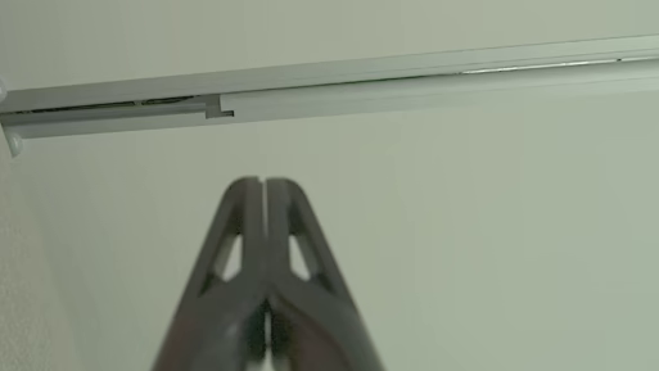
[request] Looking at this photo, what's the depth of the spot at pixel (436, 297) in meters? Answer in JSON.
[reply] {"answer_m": 0.985}
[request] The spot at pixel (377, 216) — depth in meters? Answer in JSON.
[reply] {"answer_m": 0.879}
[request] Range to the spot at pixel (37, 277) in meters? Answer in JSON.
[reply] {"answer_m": 0.429}
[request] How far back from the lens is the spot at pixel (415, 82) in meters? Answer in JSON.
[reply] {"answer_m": 0.777}
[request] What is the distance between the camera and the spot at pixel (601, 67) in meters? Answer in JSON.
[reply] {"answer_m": 0.792}
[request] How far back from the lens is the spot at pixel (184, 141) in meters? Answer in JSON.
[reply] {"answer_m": 0.765}
